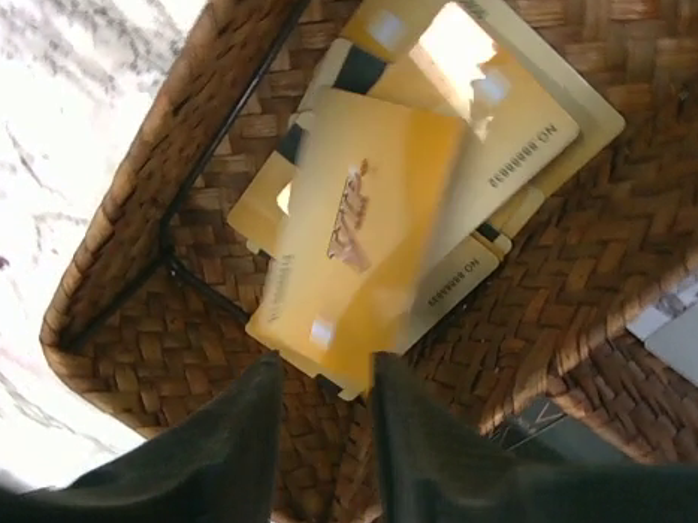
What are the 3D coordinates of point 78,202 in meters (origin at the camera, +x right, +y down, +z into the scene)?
(-0.108, -0.023, 0.234)

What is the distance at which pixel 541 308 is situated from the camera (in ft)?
0.516

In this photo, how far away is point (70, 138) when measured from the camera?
0.728 feet

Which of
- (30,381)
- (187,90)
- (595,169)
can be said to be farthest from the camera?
(30,381)

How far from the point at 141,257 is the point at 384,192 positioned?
0.089m

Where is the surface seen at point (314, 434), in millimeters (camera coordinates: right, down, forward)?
(-13, 64, 214)

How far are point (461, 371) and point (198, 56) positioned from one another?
0.372 ft

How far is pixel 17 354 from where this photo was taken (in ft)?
0.914

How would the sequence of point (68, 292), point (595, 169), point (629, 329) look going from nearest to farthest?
point (68, 292)
point (595, 169)
point (629, 329)

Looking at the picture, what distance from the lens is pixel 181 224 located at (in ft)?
0.742

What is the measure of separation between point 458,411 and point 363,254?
0.064m

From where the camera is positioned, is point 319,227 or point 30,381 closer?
point 319,227

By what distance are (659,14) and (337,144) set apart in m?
0.101

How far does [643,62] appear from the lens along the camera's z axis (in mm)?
173

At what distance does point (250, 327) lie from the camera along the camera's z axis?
23.6 cm

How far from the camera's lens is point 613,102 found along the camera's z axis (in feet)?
0.588

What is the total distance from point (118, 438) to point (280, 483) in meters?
0.141

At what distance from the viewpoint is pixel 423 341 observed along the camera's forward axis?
0.722ft

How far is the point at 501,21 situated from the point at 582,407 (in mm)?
112

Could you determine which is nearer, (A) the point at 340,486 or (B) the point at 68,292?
(B) the point at 68,292

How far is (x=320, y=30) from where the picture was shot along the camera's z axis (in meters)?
0.186

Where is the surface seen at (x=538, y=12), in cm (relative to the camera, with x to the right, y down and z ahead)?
(5.5, -7.2, 17.2)

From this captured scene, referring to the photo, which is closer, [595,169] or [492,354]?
[492,354]
